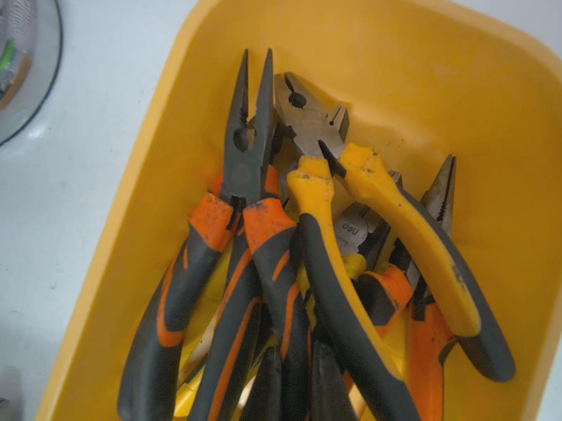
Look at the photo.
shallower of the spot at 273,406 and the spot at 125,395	spot at 273,406
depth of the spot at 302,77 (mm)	140
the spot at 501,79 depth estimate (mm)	103
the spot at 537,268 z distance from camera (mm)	95
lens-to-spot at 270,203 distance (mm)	99
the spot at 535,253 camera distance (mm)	97
